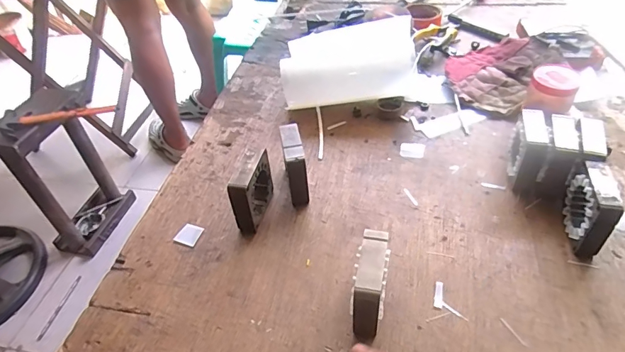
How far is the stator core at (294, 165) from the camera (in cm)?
52.4
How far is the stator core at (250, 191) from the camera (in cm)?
49.6
